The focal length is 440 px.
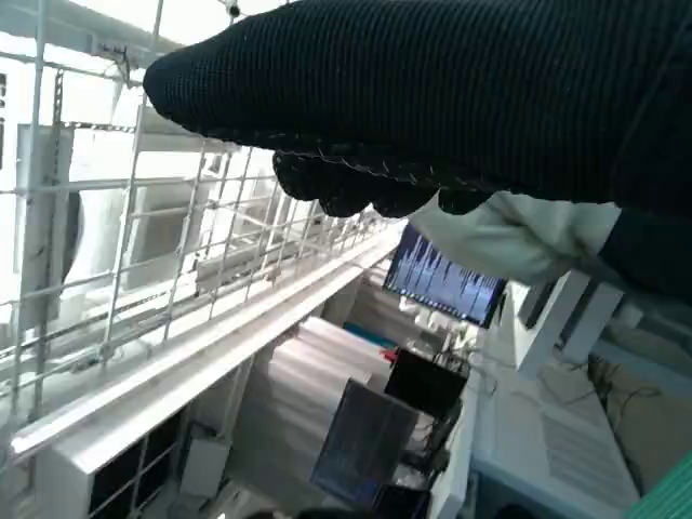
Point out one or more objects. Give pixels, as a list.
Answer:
- glove (453, 98)

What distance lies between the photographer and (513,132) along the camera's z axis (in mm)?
57

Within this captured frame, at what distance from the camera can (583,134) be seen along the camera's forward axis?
0.053 m

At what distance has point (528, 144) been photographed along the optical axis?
2.24 inches

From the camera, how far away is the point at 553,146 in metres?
0.055
